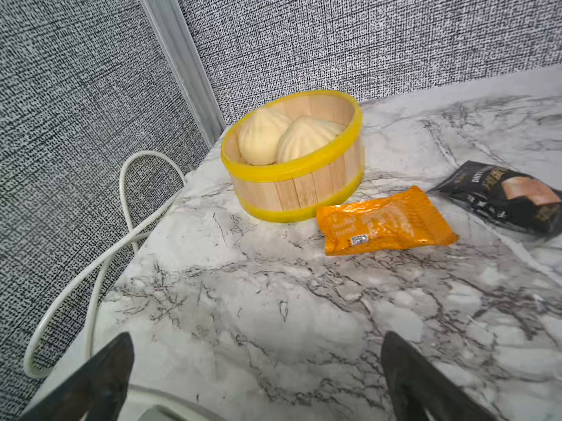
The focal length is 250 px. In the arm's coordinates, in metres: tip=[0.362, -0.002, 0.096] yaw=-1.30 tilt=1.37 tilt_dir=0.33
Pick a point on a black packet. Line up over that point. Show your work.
Black packet: pixel (511, 201)
Where the gripper would land: (292, 407)
Gap right in the picture: about 0.170 m
Gap up in the picture: about 0.093 m
Picture right, in the arm's axes = (cos(yaw), sin(yaw)) = (cos(-1.30), sin(-1.30)) = (0.267, -0.964)
Picture up, in the arm's axes = (-sin(yaw), cos(yaw)) = (0.964, 0.267)
Move = gap right * picture right + gap up * picture up = 0.170 * (0.267, -0.964) + 0.093 * (0.964, 0.267) = (0.135, -0.139) m
Goal = tip + move = (0.362, -0.002) + (0.135, -0.139) = (0.497, -0.141) m
Distance to move = sqrt(0.135^2 + (-0.139)^2) = 0.194 m
Lined up before moving (within 0.02 m)? 0.194 >= 0.02, so no
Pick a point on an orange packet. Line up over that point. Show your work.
Orange packet: pixel (383, 228)
Where the gripper would land: (292, 407)
Gap right in the picture: about 0.088 m
Gap up in the picture: about 0.095 m
Picture right, in the arm's axes = (cos(yaw), sin(yaw)) = (cos(-1.30), sin(-1.30)) = (0.267, -0.964)
Picture up, in the arm's axes = (-sin(yaw), cos(yaw)) = (0.964, 0.267)
Move = gap right * picture right + gap up * picture up = 0.088 * (0.267, -0.964) + 0.095 * (0.964, 0.267) = (0.115, -0.059) m
Goal = tip + move = (0.362, -0.002) + (0.115, -0.059) = (0.477, -0.061) m
Distance to move = sqrt(0.115^2 + (-0.059)^2) = 0.129 m
Lined up before moving (within 0.02 m)? 0.129 >= 0.02, so no
